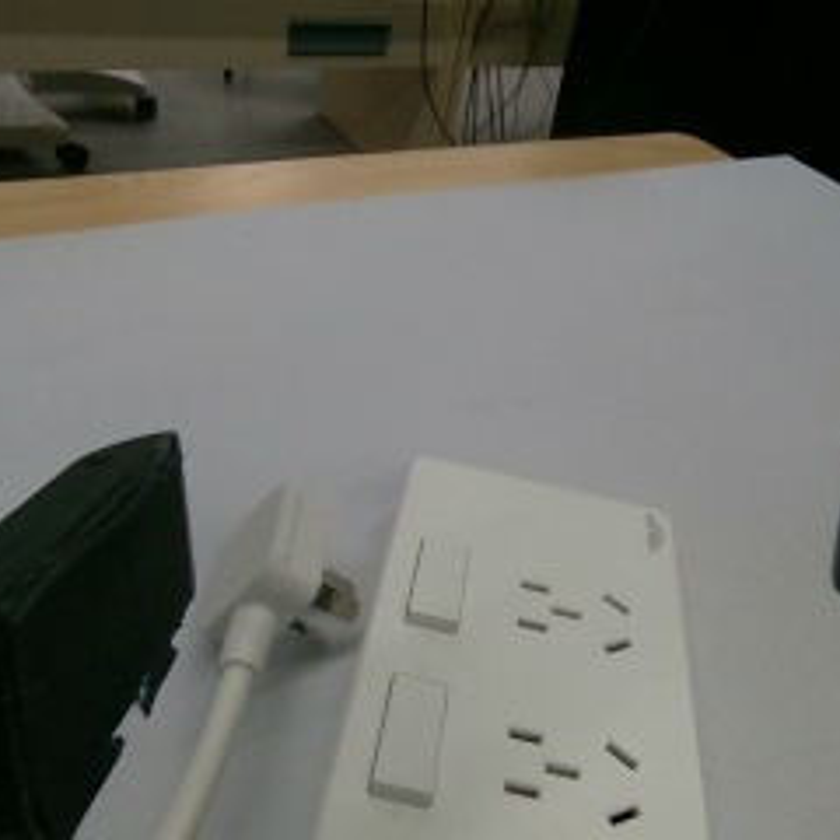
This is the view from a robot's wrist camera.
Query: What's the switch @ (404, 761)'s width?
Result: 1.3 centimetres
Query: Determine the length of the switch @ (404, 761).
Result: 2.8 centimetres
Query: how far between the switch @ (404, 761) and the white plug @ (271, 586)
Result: 5.2 centimetres
